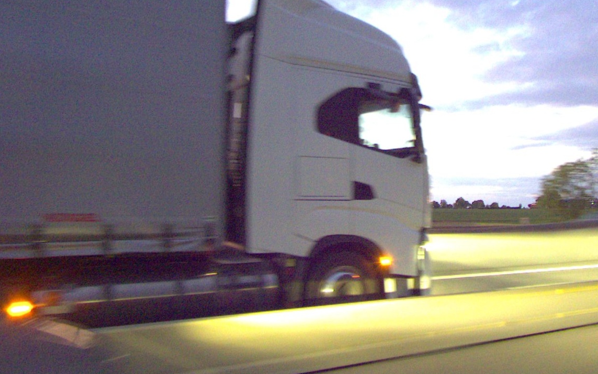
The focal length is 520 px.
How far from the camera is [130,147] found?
4998 millimetres

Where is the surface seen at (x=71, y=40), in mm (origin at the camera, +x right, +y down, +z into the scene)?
(-1953, -1214, 4789)

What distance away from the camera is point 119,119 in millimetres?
4979

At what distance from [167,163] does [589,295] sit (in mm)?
5251

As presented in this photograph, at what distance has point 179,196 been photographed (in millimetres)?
5198

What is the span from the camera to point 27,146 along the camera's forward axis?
15.5 ft

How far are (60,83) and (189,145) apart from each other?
117 cm

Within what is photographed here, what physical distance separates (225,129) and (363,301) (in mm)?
3604

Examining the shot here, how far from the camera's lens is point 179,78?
5.21 m

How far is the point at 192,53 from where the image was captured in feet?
17.3

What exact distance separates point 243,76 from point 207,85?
0.42m

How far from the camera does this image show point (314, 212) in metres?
5.82

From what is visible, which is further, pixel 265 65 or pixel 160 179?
pixel 265 65

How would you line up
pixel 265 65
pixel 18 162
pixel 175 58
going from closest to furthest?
pixel 18 162 < pixel 175 58 < pixel 265 65

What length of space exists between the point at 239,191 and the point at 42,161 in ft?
5.72

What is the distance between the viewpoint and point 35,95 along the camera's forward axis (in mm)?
4677

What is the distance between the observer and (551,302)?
5839 mm

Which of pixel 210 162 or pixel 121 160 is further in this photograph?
pixel 210 162

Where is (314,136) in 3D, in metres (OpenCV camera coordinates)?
(0.18, -0.53, 5.70)

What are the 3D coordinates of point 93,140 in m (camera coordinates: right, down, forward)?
(-1.81, -0.39, 4.87)

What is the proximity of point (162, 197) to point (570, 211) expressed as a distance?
5015cm

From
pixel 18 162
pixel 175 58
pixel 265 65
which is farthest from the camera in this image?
pixel 265 65
